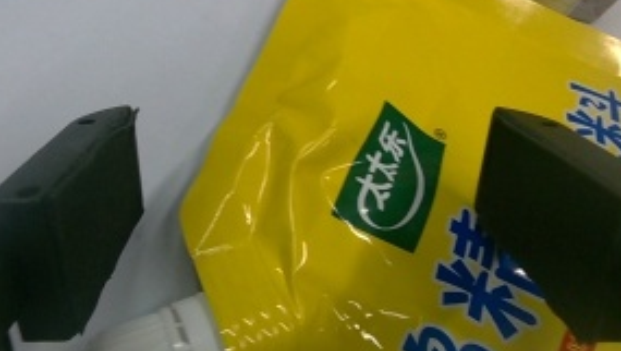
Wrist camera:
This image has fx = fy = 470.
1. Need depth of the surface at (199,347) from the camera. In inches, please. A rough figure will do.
About 3 in.
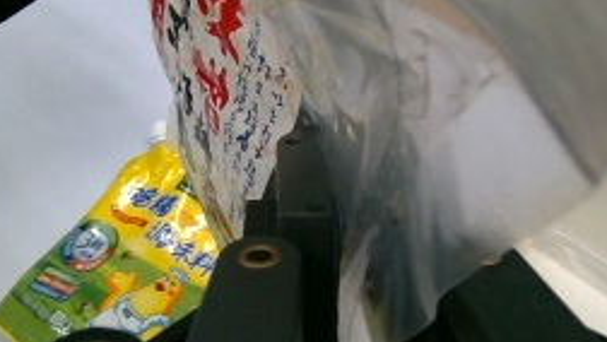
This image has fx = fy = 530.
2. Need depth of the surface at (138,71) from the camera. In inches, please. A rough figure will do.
About 20 in.
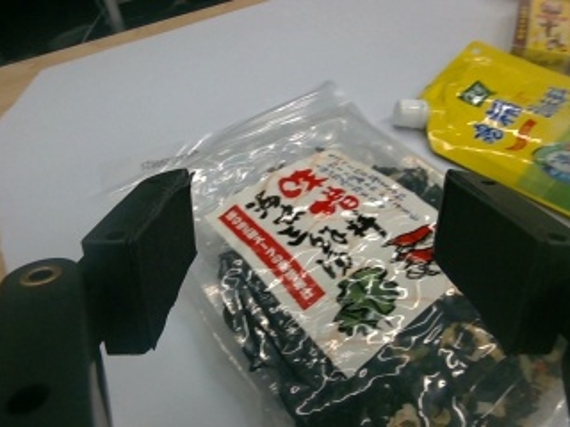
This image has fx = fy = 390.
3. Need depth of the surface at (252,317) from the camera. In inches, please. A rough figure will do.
About 7 in.
